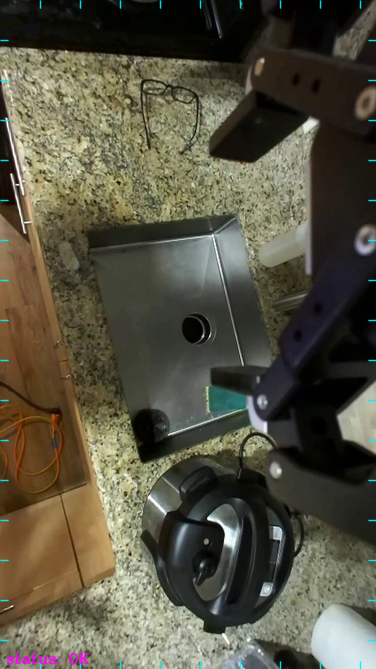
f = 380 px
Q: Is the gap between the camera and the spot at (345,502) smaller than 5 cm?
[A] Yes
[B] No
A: [B] No
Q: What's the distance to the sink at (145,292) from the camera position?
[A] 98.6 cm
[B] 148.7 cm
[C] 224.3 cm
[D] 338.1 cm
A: [A] 98.6 cm
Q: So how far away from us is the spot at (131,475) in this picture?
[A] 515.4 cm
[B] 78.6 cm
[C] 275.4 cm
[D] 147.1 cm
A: [B] 78.6 cm
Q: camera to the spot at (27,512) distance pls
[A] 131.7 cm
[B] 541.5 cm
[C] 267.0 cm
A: [A] 131.7 cm
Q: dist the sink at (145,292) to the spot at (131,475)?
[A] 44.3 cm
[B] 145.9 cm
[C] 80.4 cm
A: [A] 44.3 cm
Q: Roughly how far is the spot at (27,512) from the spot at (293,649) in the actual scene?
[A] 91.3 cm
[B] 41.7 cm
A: [A] 91.3 cm
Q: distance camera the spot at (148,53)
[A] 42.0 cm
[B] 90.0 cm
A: [B] 90.0 cm
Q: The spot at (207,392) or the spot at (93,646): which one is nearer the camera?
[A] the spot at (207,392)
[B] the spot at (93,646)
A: [B] the spot at (93,646)
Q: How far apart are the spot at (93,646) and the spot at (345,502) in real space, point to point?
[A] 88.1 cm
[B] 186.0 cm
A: [A] 88.1 cm
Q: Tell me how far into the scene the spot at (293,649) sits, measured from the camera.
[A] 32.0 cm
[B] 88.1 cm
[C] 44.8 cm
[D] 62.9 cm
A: [B] 88.1 cm
